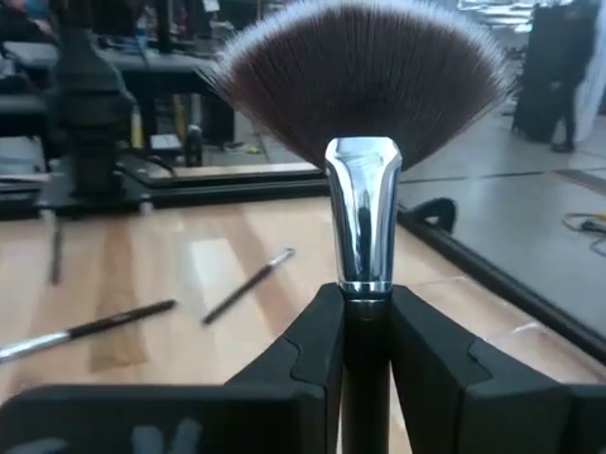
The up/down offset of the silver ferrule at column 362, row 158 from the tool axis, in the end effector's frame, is 0.04 m up.
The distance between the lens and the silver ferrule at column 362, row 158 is 0.09 m.
